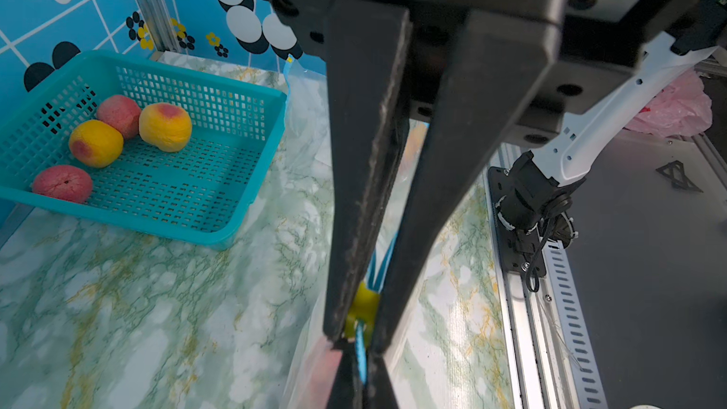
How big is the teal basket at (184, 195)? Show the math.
Physical size ≈ 34.9 cm
Edges: (13, 115), (265, 173)
Size in the image = √((265 - 13)² + (173 - 115)²) = 259 px
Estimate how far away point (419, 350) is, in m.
0.43
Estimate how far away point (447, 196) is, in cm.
7.7
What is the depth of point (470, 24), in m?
0.07
